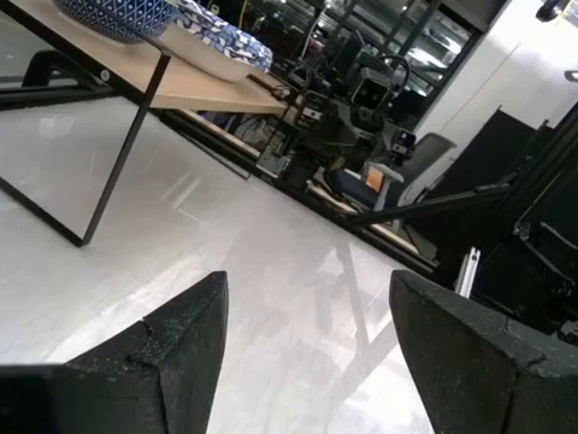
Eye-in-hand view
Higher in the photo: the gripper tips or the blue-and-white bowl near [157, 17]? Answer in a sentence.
The blue-and-white bowl near [157, 17] is higher in the photo.
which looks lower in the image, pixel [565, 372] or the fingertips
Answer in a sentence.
Pixel [565, 372] is lower in the image.
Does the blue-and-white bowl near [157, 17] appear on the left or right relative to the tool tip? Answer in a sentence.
With respect to the fingers, the blue-and-white bowl near [157, 17] is located on the left.
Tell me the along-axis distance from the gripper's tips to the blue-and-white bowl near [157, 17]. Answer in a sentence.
To be level with the blue-and-white bowl near [157, 17], the gripper must still advance 28.7cm.
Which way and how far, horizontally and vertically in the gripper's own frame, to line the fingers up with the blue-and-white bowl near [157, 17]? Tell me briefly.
Move 11.5cm to the left and 10.8cm up.
